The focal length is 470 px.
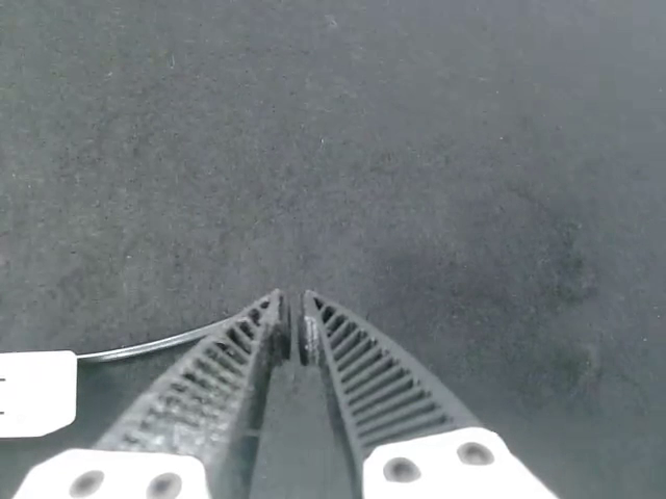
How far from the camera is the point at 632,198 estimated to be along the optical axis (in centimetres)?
23.7

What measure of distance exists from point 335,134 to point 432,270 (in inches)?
3.46

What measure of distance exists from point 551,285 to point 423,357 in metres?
0.070

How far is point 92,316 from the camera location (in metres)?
0.207

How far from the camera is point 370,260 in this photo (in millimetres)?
221

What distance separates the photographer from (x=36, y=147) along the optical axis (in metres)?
0.241

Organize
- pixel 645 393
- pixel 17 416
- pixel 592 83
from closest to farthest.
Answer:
pixel 17 416 → pixel 645 393 → pixel 592 83

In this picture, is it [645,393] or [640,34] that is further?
[640,34]

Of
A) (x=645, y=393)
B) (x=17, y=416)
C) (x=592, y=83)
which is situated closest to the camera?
(x=17, y=416)

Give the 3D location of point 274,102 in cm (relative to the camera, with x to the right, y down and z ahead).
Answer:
(-2.9, -7.6, 25.6)

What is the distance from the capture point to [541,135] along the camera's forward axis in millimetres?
251

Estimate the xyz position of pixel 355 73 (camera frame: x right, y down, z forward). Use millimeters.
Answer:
(16, -95, 265)

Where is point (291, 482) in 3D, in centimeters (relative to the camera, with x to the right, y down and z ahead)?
(-1.3, 9.2, 18.2)

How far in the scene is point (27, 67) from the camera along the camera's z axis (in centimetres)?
26.1

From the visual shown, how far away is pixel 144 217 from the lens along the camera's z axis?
0.227 meters

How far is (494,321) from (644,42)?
0.205 m

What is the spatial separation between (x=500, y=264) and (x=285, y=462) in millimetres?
128

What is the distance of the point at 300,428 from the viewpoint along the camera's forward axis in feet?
0.625

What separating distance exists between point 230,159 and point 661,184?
0.220 metres

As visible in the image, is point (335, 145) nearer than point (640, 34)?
Yes

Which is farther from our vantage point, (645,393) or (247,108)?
(247,108)

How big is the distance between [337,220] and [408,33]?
0.423 ft

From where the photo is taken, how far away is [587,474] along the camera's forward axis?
0.186 meters
